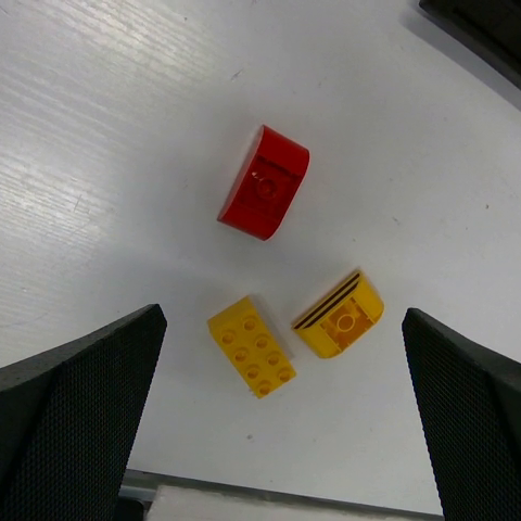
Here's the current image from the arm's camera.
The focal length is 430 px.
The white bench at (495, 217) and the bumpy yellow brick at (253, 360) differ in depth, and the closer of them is the bumpy yellow brick.
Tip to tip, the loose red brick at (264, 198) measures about 2.3 in.
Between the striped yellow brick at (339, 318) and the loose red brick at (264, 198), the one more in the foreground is the loose red brick.
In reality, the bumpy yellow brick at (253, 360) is 1.2 in wide.
